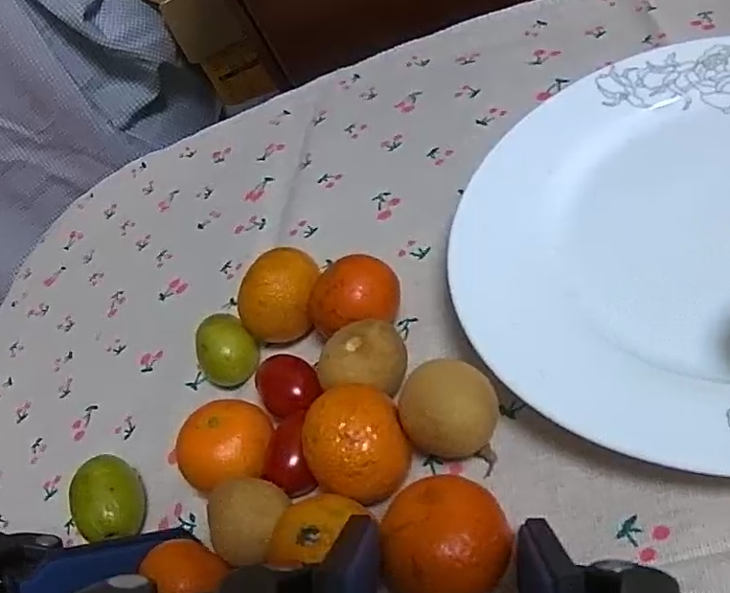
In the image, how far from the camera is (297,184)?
13.70 inches

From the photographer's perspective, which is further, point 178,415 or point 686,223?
point 178,415

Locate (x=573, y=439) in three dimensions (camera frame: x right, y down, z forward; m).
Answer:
(0.056, 0.039, 0.186)

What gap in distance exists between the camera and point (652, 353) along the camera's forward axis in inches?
7.35

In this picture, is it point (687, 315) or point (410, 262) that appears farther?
point (410, 262)

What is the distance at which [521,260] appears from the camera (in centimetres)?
22.8

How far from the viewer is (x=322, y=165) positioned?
0.35 meters

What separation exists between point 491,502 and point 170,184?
0.32 metres

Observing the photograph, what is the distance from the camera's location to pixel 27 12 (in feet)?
1.90

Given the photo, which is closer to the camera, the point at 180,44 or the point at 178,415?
the point at 178,415

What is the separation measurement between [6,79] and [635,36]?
559 mm

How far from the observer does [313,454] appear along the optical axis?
0.632 ft

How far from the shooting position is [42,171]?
65.7cm

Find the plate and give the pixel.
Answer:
[646, 221]

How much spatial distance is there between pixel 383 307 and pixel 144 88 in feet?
1.73

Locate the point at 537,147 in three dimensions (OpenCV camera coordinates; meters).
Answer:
(0.065, -0.058, 0.265)

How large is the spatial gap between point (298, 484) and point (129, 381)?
13.0cm

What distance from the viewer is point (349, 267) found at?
24.3 centimetres

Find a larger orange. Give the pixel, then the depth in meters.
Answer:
(445,540), 0.156 meters
